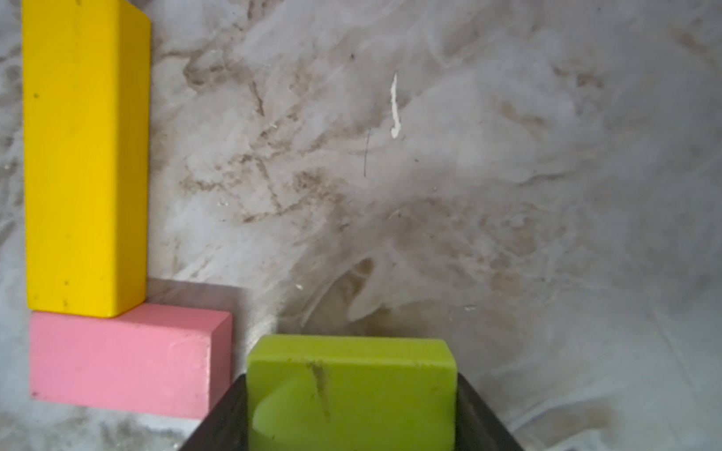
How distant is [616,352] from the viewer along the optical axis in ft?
0.34

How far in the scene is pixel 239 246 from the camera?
0.334ft

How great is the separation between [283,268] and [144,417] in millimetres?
76

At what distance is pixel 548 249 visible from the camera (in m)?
0.10

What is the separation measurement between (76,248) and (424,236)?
110 mm

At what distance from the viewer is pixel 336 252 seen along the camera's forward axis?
0.10 metres

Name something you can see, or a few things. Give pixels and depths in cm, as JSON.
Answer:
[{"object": "short lime-green wooden block", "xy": [349, 416], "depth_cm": 8.5}, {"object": "short pink wooden block", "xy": [122, 361], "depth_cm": 9.2}, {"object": "long yellow wooden block", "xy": [84, 150], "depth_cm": 8.6}]

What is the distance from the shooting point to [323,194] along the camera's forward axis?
0.326ft

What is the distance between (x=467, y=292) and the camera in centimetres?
10.2

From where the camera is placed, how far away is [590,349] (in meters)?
0.10

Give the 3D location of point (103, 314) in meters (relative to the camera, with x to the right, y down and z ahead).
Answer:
(-0.082, 0.026, 0.091)

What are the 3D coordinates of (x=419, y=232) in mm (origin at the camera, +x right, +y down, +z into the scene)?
(19, 2, 100)

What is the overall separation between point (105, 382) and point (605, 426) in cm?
16.7

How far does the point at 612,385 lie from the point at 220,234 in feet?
0.47

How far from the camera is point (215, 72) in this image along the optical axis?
96mm
